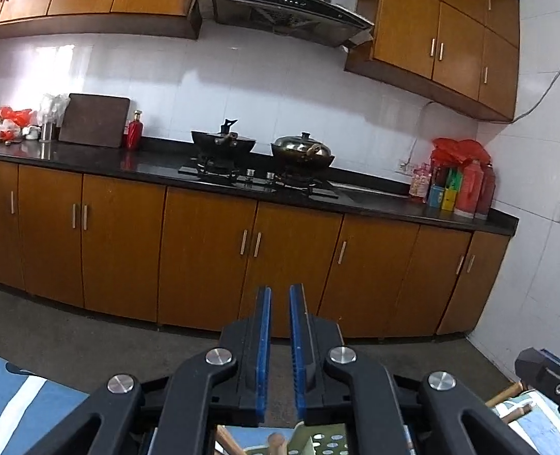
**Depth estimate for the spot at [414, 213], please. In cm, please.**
149.6 cm.

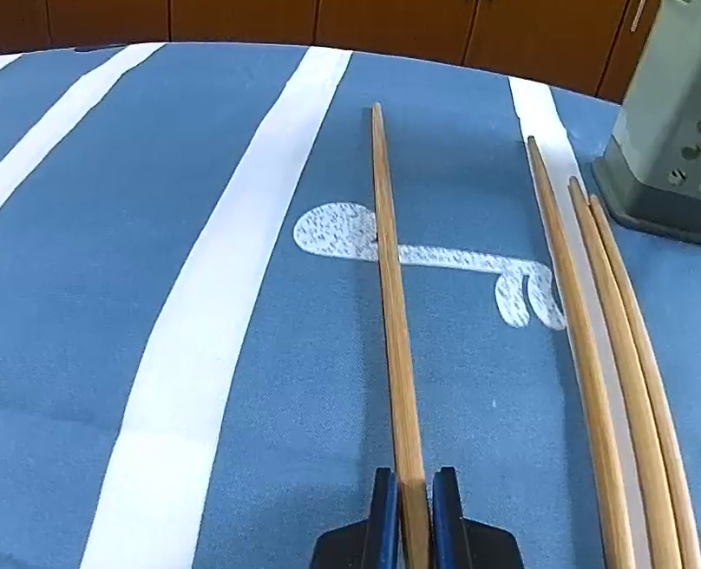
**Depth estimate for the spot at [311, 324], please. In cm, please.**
16.1 cm.

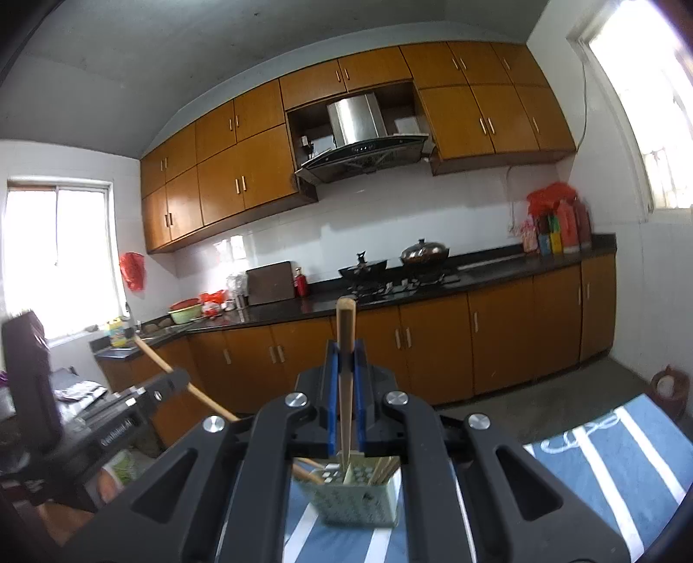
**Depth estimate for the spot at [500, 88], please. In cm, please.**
120.2 cm.

